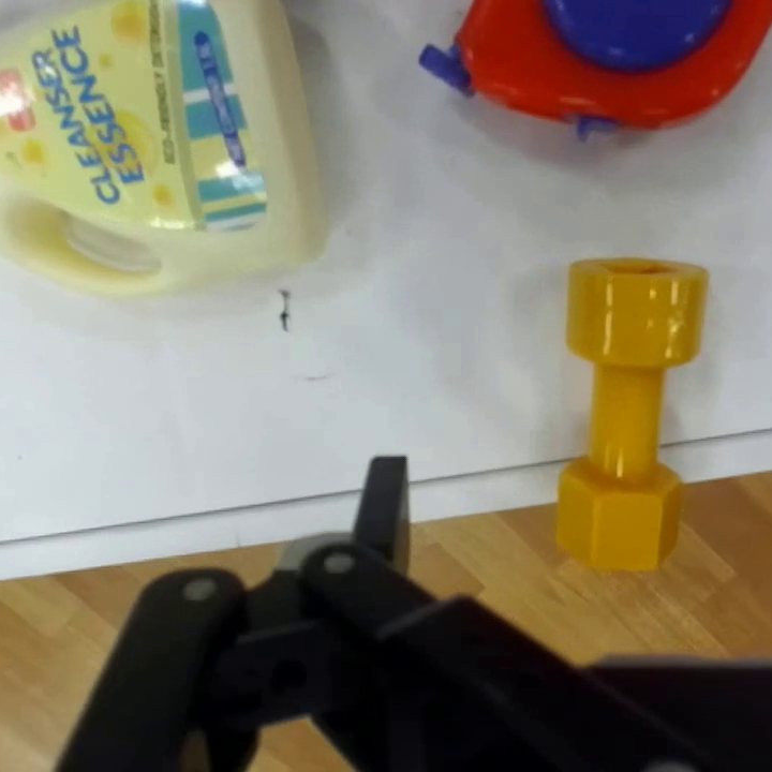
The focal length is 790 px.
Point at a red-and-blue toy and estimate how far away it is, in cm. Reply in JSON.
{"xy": [618, 64], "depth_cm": 14.4}
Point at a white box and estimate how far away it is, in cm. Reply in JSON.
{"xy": [167, 429], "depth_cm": 20.2}
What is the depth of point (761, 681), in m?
0.093
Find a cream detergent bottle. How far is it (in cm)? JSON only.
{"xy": [125, 140], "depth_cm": 15.0}
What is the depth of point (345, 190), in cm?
18.1
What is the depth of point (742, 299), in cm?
18.6
